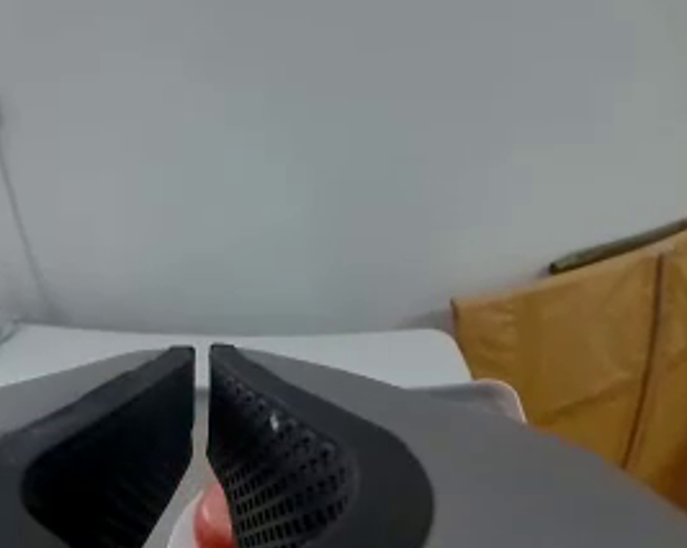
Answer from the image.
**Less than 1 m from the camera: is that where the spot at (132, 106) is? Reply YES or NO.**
YES

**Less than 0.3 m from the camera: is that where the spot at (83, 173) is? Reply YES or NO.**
NO

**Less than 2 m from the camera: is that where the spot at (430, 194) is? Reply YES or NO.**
YES

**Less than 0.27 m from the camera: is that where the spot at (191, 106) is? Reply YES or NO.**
NO

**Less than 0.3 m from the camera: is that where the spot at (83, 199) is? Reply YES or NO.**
NO

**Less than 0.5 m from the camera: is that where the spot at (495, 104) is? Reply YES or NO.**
NO

